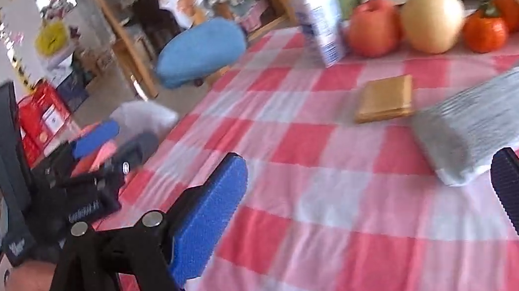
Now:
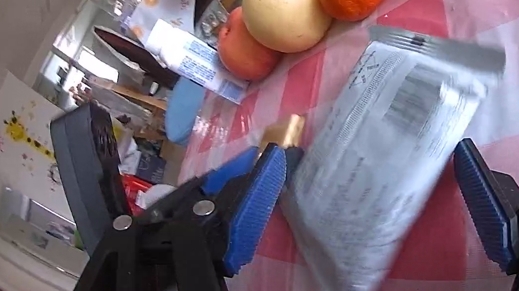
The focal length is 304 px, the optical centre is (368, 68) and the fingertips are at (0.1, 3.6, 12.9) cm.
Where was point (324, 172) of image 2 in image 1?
[476, 106]
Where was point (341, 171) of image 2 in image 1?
[491, 109]
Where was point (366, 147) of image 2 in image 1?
[512, 105]
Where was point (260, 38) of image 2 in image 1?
[410, 28]
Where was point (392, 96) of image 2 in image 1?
out of view
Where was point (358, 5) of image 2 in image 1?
[491, 44]
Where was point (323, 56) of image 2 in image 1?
[447, 62]
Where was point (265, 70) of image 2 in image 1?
[383, 52]
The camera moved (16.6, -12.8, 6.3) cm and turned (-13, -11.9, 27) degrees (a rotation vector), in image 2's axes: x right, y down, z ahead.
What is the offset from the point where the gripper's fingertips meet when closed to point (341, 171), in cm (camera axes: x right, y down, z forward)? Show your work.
Same point in image 1: (491, 109)
Lens distortion: too large to triangulate
Depth ≈ 14.0 cm
Right of the camera ≈ -1.3 cm
Down from the camera ≈ 4.9 cm
From the fingertips = (right, down, depth) - fingertips = (-1.3, 4.9, 14.0) - (0.1, 3.6, 12.9) = (-1.4, 1.3, 1.1) cm
Between the fingers? maybe
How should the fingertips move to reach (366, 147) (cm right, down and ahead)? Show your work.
Same point in image 1: (512, 105)
Lens distortion: too large to triangulate
Depth ≈ 13.5 cm
Right of the camera = (x - centre x) · depth / focal length = (366 - 368) · 13.5 / 304 = -0.1 cm
Down from the camera = (y - centre y) · depth / focal length = (147 - 68) · 13.5 / 304 = 3.5 cm
From the fingertips = (right, down, depth) - fingertips = (-0.1, 3.5, 13.5) - (0.1, 3.6, 12.9) = (-0.2, -0.1, 0.6) cm
Between the fingers? maybe
